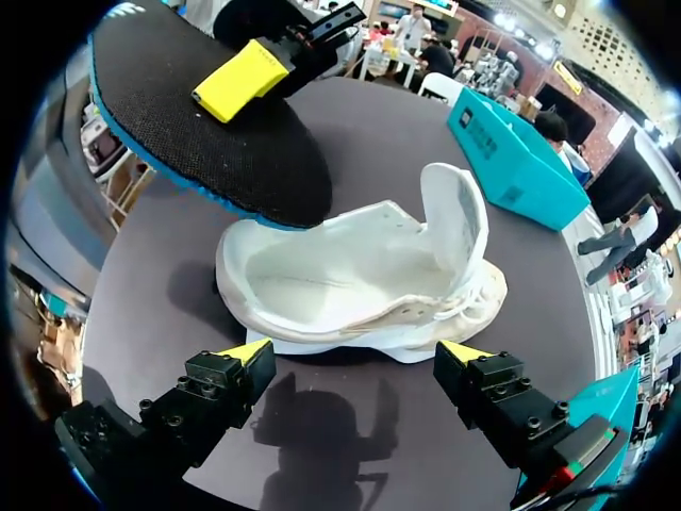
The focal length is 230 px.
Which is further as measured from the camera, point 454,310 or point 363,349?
point 363,349

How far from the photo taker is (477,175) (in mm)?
414

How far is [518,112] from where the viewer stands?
2333mm

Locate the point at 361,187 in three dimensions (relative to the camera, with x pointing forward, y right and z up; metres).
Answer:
(0.317, 0.008, 0.109)

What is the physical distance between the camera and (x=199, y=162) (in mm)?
53

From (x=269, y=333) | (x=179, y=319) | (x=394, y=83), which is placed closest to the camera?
(x=269, y=333)

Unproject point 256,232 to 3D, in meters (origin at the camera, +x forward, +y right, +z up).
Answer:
(0.133, -0.063, 0.019)

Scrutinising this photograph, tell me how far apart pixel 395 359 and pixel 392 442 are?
0.296 ft

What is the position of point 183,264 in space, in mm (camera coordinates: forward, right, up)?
(209, -204, -3)

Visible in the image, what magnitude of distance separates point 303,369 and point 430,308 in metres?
0.133

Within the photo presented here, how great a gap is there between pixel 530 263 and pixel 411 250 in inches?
12.66

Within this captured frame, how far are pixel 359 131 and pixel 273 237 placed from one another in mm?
362

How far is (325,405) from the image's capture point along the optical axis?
0.176 meters

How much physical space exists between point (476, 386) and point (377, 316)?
0.218 ft

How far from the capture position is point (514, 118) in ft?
1.564

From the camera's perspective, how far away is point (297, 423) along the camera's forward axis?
162 millimetres

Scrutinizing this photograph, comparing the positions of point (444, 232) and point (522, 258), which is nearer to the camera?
point (444, 232)

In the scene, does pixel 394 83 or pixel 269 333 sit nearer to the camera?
pixel 269 333

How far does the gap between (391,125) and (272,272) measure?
45.4cm

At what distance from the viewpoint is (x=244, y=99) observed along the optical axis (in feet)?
0.209

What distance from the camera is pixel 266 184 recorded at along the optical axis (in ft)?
0.254

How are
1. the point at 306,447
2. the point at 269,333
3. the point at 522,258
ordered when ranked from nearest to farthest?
the point at 269,333
the point at 306,447
the point at 522,258

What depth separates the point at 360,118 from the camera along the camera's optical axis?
0.438 metres
